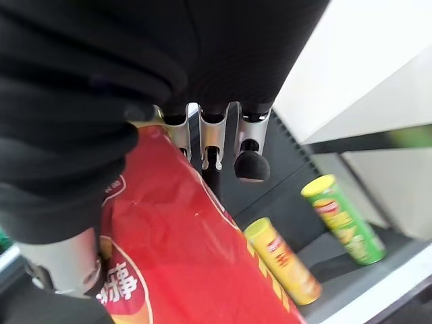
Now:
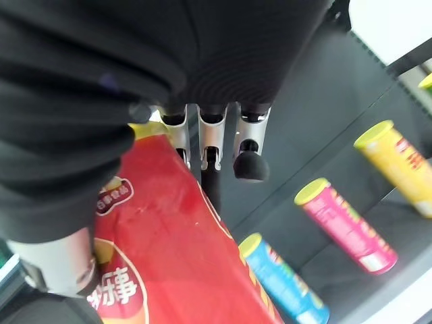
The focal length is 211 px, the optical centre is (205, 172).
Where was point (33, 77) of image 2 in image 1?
on the gripper
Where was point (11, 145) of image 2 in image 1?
on the gripper
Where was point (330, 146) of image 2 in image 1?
[238, 205]
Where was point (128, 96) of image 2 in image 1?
on the gripper
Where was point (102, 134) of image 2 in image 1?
on the gripper
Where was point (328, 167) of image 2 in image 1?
[235, 222]
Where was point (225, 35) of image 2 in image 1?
on the gripper
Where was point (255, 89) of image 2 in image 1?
on the gripper
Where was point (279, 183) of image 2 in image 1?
hidden
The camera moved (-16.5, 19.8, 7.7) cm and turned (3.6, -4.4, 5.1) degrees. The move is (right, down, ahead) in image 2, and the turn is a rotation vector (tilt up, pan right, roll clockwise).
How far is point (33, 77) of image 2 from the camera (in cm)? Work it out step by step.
Match in image 1: it moves with the camera, so can't triangulate
Depth ≈ 4.2 cm
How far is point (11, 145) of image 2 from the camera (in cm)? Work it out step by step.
Match in image 1: it moves with the camera, so can't triangulate
Depth ≈ 4.8 cm
